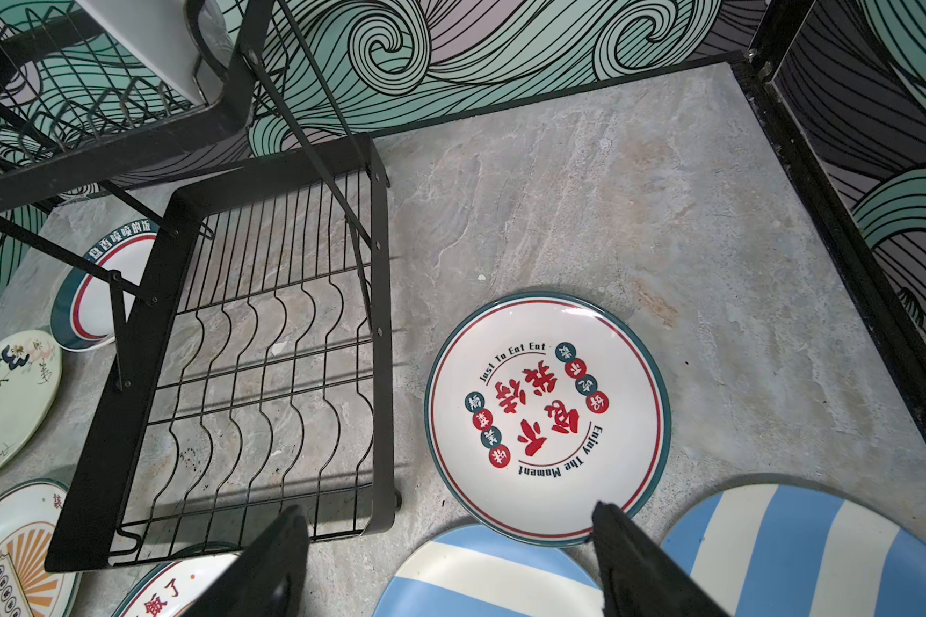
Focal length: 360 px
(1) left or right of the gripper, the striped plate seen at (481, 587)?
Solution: right
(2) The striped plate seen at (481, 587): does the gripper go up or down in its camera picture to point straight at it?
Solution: down
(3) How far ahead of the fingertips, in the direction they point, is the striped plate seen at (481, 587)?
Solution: about 10.2 cm
